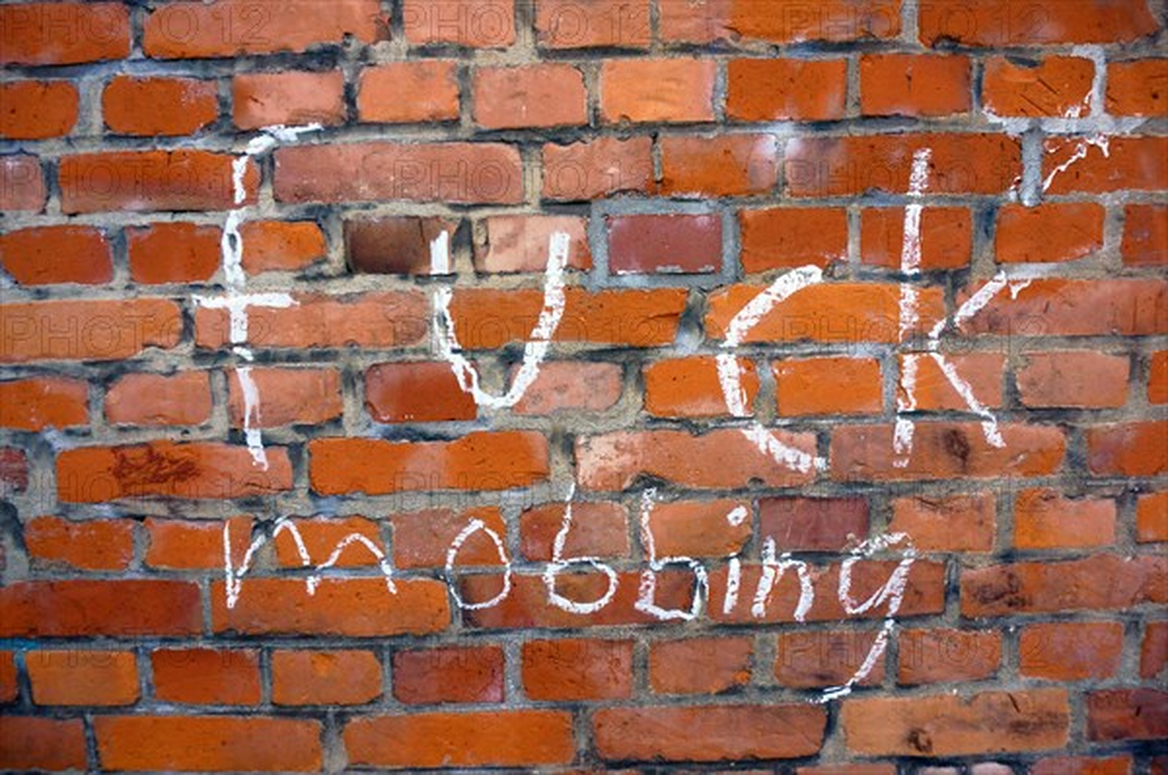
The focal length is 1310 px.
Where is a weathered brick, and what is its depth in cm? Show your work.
Position in the image: (462, 740)
Edge pixels: (345, 742), (571, 737)
Apparent size = √((571 - 345)² + (742 - 737)²) = 226 px
Actual size ≈ 23.8 cm
Depth = focal length × actual size / apparent size = 1310 × 23.8 / 226 = 138.0 cm
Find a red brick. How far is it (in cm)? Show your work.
Position in the image: (400, 172)
Edge pixels: (277, 172), (522, 172)
Apparent size = 522 - 277 = 245 px
Actual size ≈ 24.7 cm
Depth = focal length × actual size / apparent size = 1310 × 24.7 / 245 = 132.1 cm
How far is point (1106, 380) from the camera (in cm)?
134.6
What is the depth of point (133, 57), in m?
1.323
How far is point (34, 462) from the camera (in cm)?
135.6
